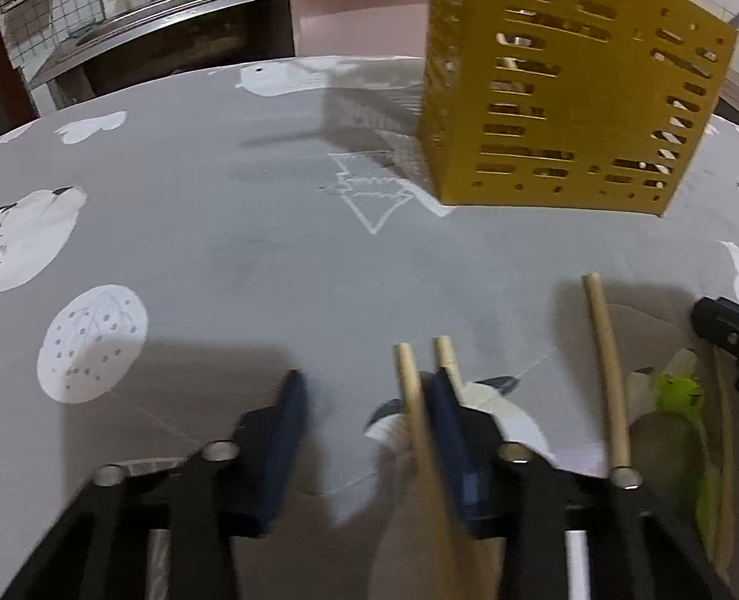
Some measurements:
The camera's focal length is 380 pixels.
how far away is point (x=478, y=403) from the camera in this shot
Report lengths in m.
0.122 m
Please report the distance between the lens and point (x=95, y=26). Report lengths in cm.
69.0 cm
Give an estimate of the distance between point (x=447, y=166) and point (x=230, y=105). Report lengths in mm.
168 mm
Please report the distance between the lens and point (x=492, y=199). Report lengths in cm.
17.7 cm
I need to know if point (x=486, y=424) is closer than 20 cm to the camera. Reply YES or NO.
YES
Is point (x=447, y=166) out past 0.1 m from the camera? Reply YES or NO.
YES
